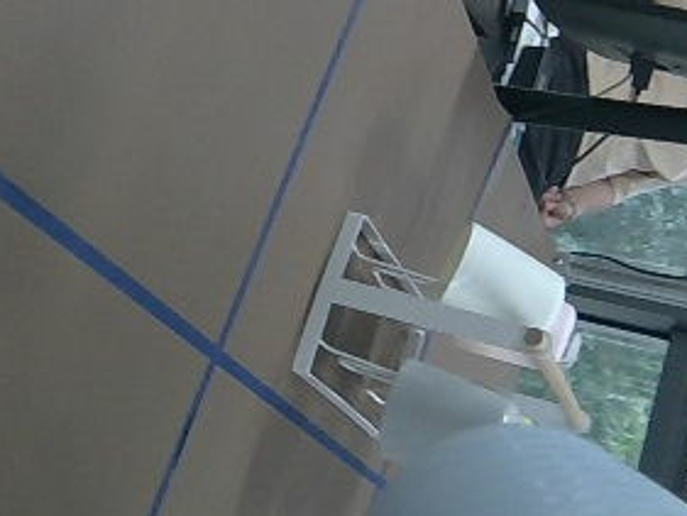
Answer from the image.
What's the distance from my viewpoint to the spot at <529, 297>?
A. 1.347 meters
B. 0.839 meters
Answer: B
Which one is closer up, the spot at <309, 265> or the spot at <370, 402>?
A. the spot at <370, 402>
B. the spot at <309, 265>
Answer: B
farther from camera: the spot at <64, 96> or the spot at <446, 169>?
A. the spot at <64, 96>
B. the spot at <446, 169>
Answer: B
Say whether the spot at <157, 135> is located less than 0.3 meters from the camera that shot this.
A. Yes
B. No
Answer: B
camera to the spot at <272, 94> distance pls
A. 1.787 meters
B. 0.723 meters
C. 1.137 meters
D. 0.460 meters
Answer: B
